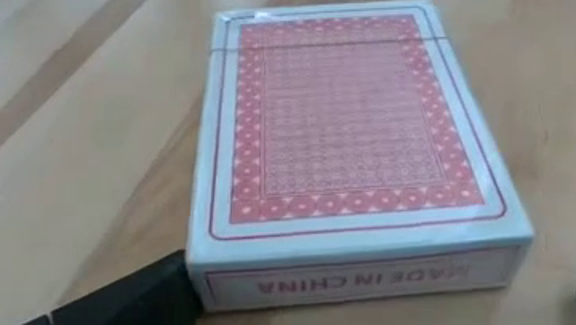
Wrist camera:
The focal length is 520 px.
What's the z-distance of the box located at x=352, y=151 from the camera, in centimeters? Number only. 11.1
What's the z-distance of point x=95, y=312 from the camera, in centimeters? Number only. 7.8
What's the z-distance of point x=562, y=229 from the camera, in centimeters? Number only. 11.5
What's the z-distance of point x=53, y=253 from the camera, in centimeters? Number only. 12.4
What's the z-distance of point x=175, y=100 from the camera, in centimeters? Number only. 16.1
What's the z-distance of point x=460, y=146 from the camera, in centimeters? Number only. 10.9
